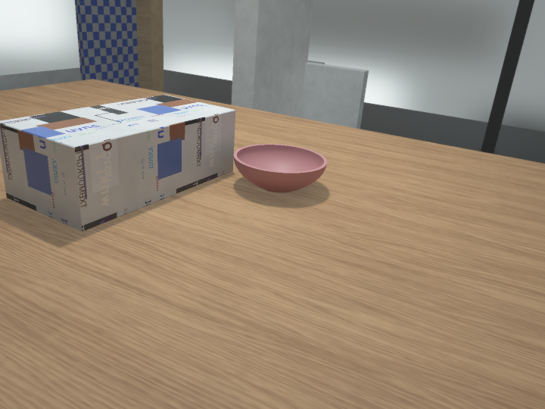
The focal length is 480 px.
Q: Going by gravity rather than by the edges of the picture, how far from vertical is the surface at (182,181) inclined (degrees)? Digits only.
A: 0
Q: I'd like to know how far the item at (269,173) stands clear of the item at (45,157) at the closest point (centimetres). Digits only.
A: 1.6
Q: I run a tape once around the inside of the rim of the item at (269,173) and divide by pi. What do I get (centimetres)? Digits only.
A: 10.1
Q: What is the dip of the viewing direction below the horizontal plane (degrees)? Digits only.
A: 23
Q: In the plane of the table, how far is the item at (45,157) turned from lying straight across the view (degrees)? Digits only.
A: 58
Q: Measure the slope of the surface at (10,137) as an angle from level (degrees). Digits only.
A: 90
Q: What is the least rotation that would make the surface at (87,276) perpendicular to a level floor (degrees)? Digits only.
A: 90
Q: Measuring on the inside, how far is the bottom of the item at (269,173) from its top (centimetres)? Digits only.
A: 3.3
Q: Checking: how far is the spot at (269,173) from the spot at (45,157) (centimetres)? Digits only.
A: 21.2
